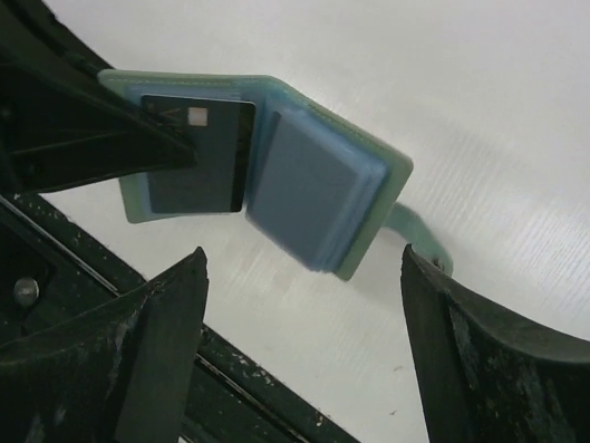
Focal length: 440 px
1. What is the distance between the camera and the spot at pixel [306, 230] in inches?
9.5 inches.
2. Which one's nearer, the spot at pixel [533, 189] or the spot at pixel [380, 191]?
The spot at pixel [380, 191].
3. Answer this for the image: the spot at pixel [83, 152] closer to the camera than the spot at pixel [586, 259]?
Yes.
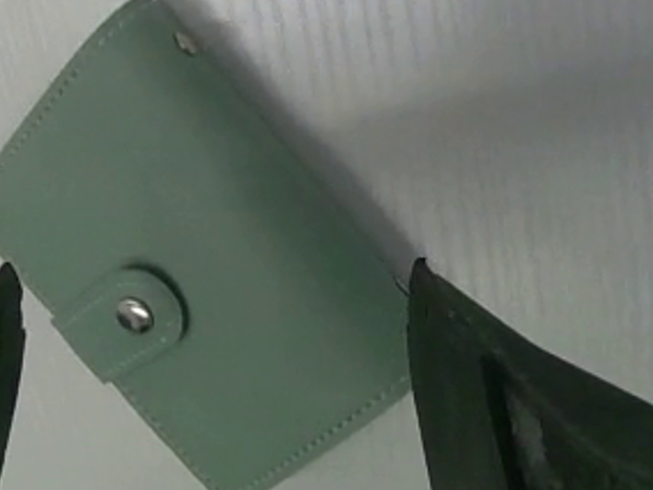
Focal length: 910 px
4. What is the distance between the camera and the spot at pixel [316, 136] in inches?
8.0 inches.
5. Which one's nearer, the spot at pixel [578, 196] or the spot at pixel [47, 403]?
The spot at pixel [578, 196].
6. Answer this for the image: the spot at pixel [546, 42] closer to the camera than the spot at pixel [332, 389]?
Yes.
